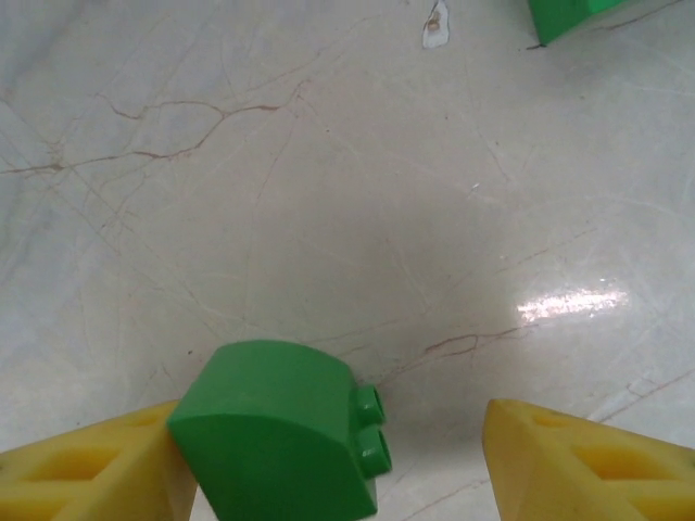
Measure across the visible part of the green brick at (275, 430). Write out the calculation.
True size ≈ 3.9 cm
Edges: (171, 430), (380, 430)
Apparent size = 380 − 171 = 209 px
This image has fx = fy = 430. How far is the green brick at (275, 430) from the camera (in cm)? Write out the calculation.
Distance from the camera = focal length × true size ÷ apparent size = 430 × 3.9 ÷ 209 = 8.0 cm
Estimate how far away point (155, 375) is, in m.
0.106
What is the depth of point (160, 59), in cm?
9.0
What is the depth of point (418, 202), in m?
0.096
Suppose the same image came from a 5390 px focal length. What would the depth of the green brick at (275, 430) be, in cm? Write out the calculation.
Distance from the camera = focal length × true size ÷ apparent size = 5390 × 3.9 ÷ 209 = 100.6 cm
